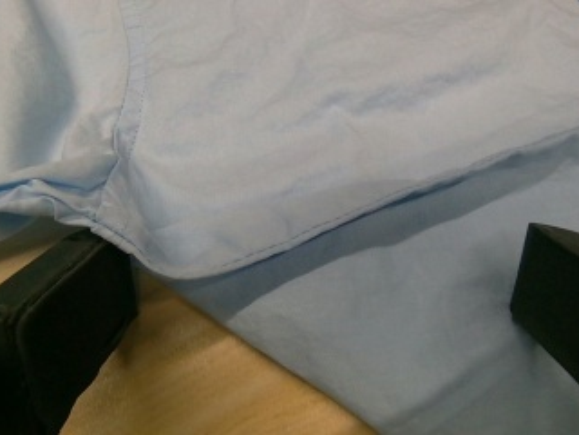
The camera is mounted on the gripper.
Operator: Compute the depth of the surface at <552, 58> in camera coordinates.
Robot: 11.9 cm or so.
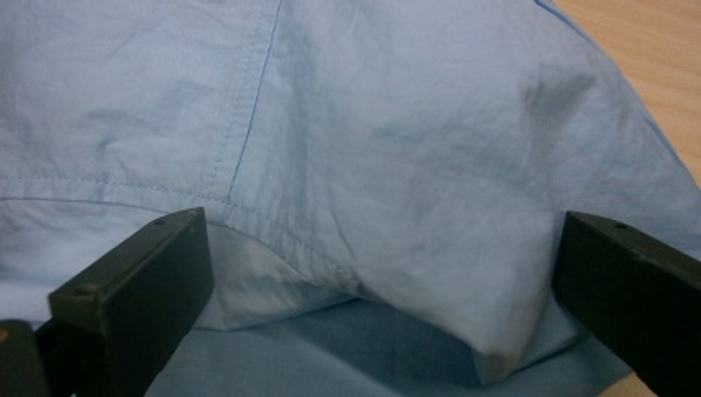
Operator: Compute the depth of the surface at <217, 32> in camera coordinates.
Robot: 10.6 cm or so.
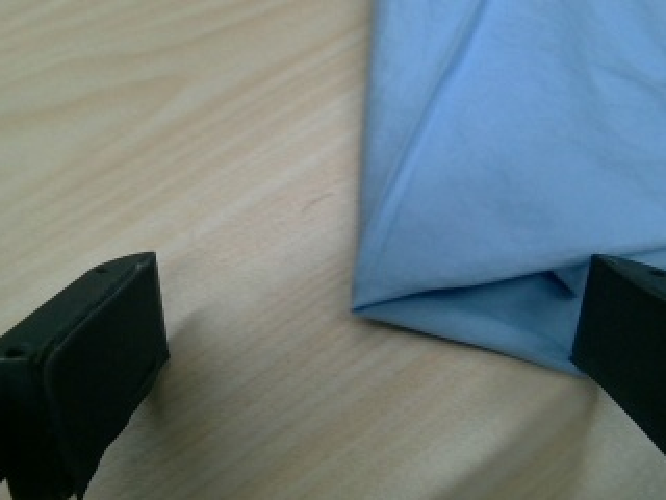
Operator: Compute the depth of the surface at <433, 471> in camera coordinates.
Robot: 8.8 cm or so.
